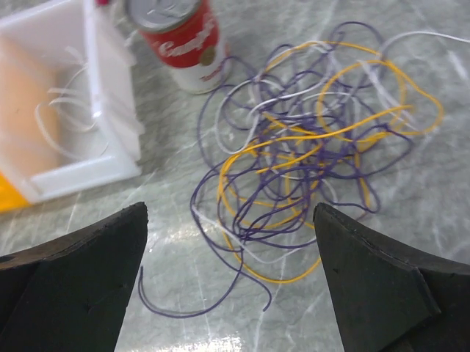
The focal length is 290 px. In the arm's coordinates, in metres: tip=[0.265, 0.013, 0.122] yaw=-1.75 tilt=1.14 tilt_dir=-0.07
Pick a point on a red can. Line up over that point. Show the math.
Red can: pixel (180, 28)
Going straight down, the gripper lands at: (265, 227)
Error right in the picture ≈ -0.050 m
Error up in the picture ≈ 0.144 m
Picture right, in the arm's axes = (cos(yaw), sin(yaw)) = (cos(-1.75), sin(-1.75)) = (-0.178, -0.984)
Picture up, in the arm's axes = (-sin(yaw), cos(yaw)) = (0.984, -0.178)
Move = error right * picture right + error up * picture up = -0.050 * (-0.178, -0.984) + 0.144 * (0.984, -0.178) = (0.151, 0.024) m
Target = tip + move = (0.265, 0.013) + (0.151, 0.024) = (0.416, 0.037) m
Distance to move = sqrt(0.151^2 + 0.024^2) = 0.153 m
Lined up before the move (within 0.02 m)? 0.153 >= 0.02, so no
